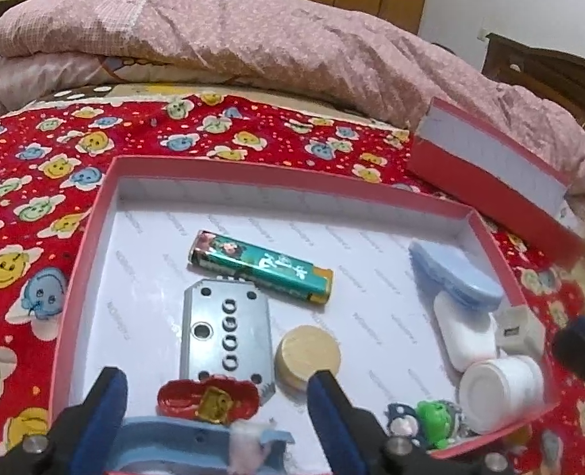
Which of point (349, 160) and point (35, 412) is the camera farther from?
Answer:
Ranking point (349, 160) and point (35, 412) by depth, the farther comes out as point (349, 160).
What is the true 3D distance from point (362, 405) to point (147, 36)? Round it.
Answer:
A straight line from point (362, 405) to point (147, 36) would be 61 cm long.
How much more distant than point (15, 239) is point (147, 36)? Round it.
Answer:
Point (147, 36) sits deeper in the scene than point (15, 239), by 33 cm.
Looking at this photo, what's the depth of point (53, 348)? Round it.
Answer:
From where the picture was taken, point (53, 348) is about 13 cm away.
